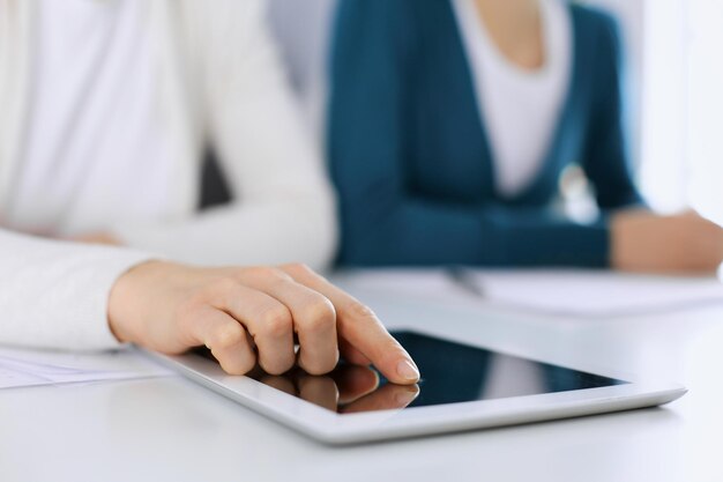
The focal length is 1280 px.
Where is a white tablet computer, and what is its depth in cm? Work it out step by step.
Position in the image: (431, 400)
Opposite edges: (158, 358), (685, 391)
Apparent size = sqrt((685 - 158)^2 + (391 - 358)^2) = 528 px
Actual size ≈ 28.5 cm
Distance = focal length * actual size / apparent size = 1280 * 28.5 / 528 = 69.1 cm
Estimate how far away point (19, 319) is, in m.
0.843
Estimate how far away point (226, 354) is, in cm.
73.1
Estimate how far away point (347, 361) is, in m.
0.785
